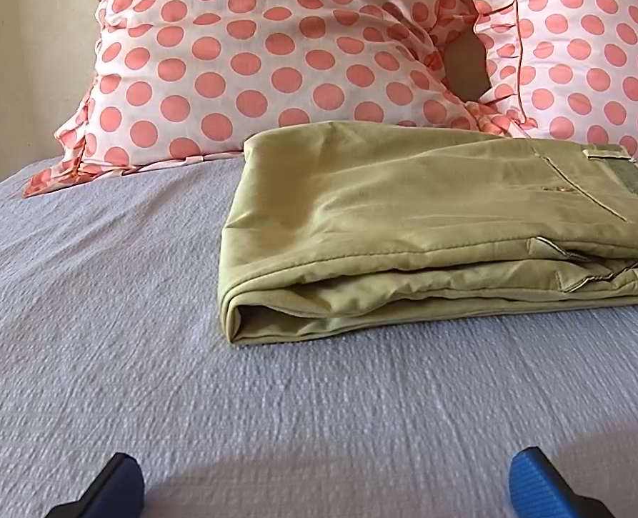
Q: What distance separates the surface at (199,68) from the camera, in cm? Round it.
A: 39
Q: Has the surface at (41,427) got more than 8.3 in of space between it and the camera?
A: Nope.
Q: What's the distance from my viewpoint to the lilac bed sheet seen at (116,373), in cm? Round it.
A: 15
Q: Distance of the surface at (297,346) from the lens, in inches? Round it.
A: 6
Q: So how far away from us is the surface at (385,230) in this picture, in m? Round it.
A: 0.17
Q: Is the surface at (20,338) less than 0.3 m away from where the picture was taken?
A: Yep.
